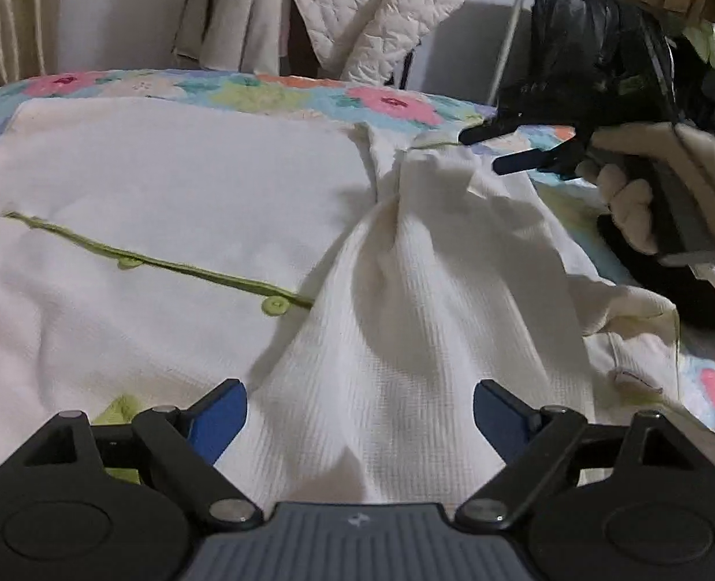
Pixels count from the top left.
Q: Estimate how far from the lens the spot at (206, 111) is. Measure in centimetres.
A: Around 46.8 centimetres
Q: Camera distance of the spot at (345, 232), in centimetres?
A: Around 33.1 centimetres
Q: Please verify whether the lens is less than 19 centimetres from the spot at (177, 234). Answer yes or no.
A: No
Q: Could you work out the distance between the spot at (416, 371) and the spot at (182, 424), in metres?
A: Around 0.157 metres
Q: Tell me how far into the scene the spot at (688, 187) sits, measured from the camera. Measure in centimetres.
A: Around 21.7 centimetres
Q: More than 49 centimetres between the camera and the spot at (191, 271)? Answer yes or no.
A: No
